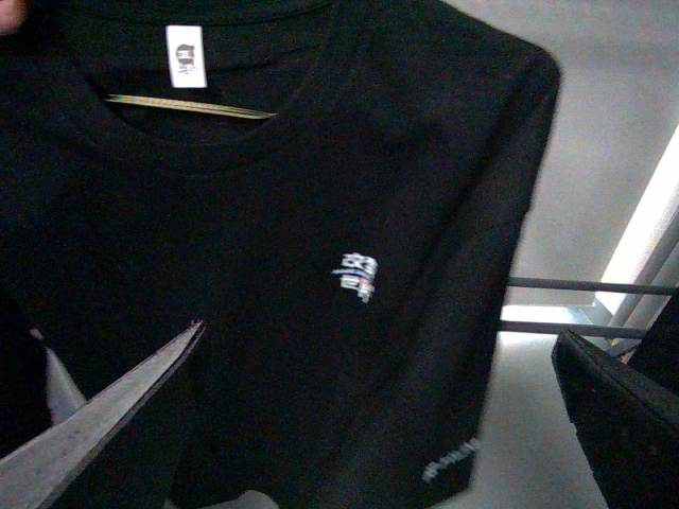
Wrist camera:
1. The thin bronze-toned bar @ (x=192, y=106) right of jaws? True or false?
false
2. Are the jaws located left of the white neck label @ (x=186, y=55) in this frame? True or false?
false
